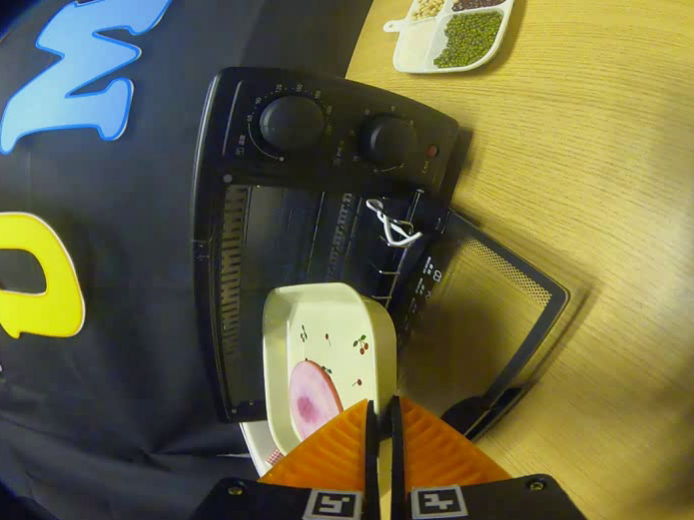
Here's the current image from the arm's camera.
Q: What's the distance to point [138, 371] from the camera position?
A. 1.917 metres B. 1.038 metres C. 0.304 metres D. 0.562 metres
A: D
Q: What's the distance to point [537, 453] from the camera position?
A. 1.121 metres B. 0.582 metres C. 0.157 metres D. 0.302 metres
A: C
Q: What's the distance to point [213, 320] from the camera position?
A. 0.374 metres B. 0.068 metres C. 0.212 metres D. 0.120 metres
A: C
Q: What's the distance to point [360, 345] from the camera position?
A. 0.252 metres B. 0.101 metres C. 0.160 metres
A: C
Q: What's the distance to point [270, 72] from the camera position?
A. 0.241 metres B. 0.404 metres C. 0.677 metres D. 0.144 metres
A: D
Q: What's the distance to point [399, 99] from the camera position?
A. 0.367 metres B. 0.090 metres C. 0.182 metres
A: C
